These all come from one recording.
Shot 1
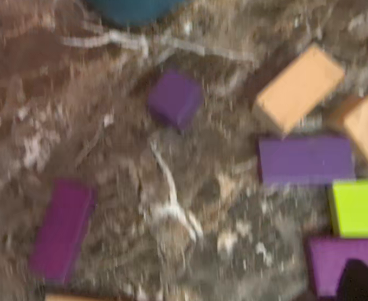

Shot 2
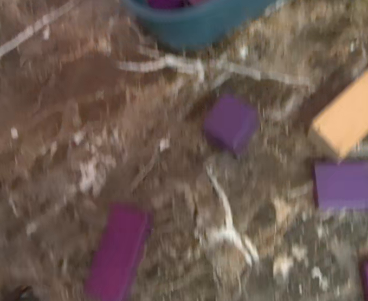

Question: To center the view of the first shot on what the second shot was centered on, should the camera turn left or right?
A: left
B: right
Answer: A

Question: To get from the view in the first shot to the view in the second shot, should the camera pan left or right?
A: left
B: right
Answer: A

